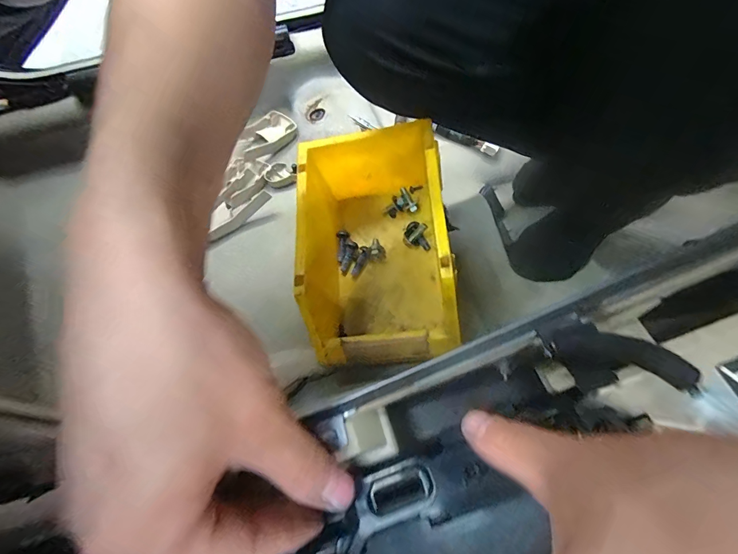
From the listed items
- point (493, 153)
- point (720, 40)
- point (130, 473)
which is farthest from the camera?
point (493, 153)

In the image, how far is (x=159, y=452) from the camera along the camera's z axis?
0.366ft

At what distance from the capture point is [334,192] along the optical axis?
49.9cm

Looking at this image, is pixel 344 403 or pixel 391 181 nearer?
pixel 344 403

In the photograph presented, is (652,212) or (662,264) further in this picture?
(652,212)

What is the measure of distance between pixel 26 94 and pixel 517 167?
2.509 ft

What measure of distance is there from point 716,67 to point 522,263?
30.4 centimetres

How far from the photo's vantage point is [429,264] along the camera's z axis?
46.0 centimetres

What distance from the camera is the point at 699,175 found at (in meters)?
0.42

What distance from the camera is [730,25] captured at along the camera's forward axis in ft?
1.25

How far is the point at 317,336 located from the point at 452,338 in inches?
5.52

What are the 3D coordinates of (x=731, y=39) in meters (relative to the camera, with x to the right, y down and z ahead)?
(0.397, -0.261, 0.385)

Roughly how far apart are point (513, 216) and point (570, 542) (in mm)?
508

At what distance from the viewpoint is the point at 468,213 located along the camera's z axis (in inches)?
22.06

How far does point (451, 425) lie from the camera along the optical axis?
231 mm

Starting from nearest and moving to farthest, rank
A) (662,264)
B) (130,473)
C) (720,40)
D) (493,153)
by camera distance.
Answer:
(130,473)
(662,264)
(720,40)
(493,153)

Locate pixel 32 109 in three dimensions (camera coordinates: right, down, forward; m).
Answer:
(-0.510, -0.257, 0.559)

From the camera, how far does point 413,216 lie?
48.7 cm

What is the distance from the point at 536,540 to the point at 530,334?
88mm

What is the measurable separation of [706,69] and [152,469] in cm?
61.0

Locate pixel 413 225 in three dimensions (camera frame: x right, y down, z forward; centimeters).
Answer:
(5.8, -6.7, 46.3)

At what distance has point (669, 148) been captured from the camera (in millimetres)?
434
